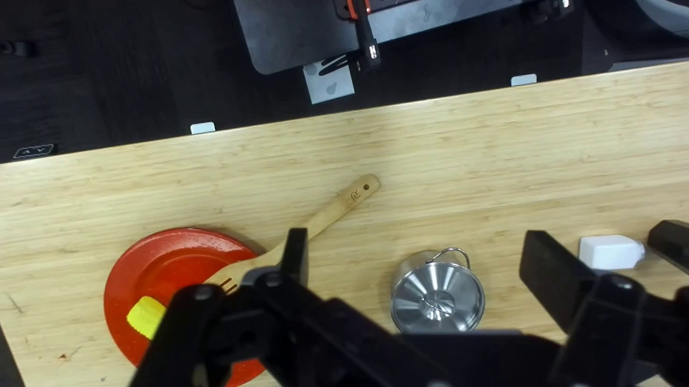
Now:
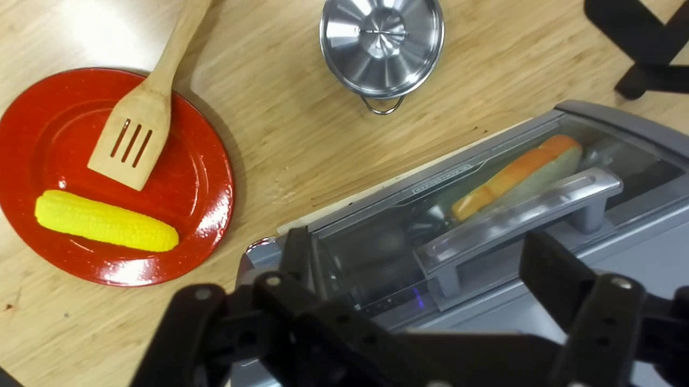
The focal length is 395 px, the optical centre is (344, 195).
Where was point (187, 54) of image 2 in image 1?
hidden
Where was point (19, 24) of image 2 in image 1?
[186, 183]
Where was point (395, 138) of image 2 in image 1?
hidden
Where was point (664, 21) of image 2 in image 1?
hidden
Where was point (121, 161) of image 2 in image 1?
hidden
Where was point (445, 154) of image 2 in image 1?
out of view
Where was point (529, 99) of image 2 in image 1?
hidden
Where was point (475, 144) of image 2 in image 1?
out of view
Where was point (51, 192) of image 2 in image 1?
[148, 301]
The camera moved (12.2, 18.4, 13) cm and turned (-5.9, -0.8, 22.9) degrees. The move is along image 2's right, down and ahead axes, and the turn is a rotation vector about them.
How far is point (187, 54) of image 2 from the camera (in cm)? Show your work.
Match in image 1: hidden, so can't triangulate
Depth ≈ 41.9 cm
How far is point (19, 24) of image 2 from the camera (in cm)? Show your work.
Match in image 1: (186, 183)
Lens distortion: small
Corrected for the turn = (186, 183) rotated by (5.9, 0.8, -22.9) degrees = (192, 205)
Disparity in y = 205 - 24 = 181 px
Pixels from centre = 205 - 195 = 10 px
Depth = (focal length * move down - pixels from centre * move ahead) / disparity = (395 * 18.4 - 10 * 13) / 181 = (7268 - 130) / 181 = 7138 / 181 = 39.4 cm
